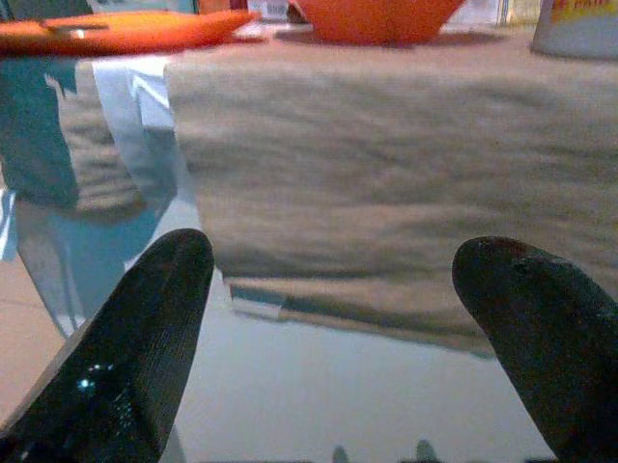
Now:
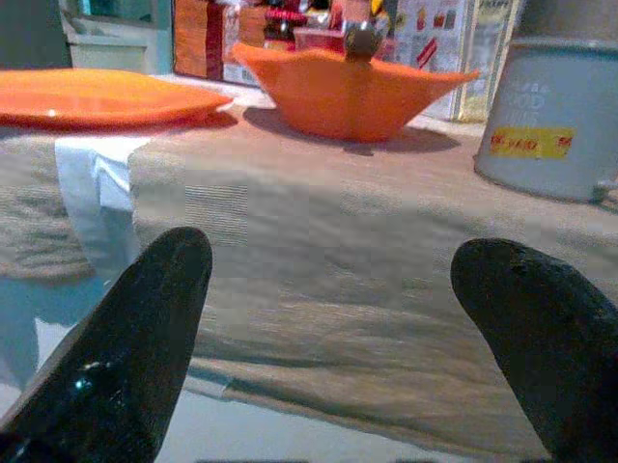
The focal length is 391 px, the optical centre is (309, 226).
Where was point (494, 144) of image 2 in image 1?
[556, 8]
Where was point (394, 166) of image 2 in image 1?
[440, 56]
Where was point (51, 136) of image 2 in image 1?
[88, 60]
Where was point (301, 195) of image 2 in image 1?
[342, 86]
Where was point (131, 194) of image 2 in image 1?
[171, 110]
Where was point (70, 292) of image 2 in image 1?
[126, 226]
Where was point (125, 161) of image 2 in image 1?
[161, 75]
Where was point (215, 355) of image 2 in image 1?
[268, 273]
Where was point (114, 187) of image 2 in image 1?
[154, 105]
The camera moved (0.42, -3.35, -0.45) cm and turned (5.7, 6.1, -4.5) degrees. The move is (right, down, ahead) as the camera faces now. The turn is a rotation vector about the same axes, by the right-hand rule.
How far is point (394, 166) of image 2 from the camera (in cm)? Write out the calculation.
Same point in image 1: (440, 56)
Lens distortion: small
With the camera's turn undone = (440, 56) rotated by (-5.7, -6.1, 4.5) degrees = (402, 113)
Parallax in y = 113 − 166 = -53 px
Pixels from centre = 113 − 226 = -113 px
Depth = (focal length × move down − pixels from centre × move ahead) ÷ parallax = (391 × (-3.35) − (-113) × (-0.45)) ÷ (-53) = (-1309.85 − 50.85) ÷ (-53) = -1360.7 ÷ (-53) = 25.7 cm
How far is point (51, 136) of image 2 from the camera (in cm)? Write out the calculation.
Same point in image 1: (88, 60)
Lens distortion: small
With the camera's turn undone = (88, 60) rotated by (-5.7, -6.1, 4.5) degrees = (53, 76)
Parallax in y = 76 − 136 = -60 px
Pixels from centre = 76 − 226 = -150 px
Depth = (focal length × move down − pixels from centre × move ahead) ÷ parallax = (391 × (-3.35) − (-150) × (-0.45)) ÷ (-60) = (-1309.85 − 67.5) ÷ (-60) = -1377.35 ÷ (-60) = 23.0 cm
